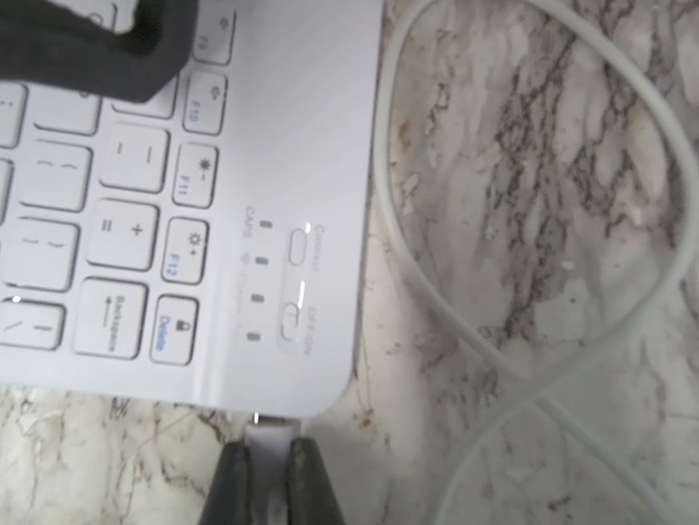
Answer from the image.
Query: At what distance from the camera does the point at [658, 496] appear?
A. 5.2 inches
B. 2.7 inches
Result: A
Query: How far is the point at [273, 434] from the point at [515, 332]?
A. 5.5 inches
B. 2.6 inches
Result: B
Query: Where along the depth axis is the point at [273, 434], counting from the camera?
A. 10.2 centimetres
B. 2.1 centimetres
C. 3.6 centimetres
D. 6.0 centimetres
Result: A
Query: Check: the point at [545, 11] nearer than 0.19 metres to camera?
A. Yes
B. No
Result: A
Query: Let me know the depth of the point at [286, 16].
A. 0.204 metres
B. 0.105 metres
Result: B
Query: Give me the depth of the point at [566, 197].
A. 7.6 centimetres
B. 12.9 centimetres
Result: B
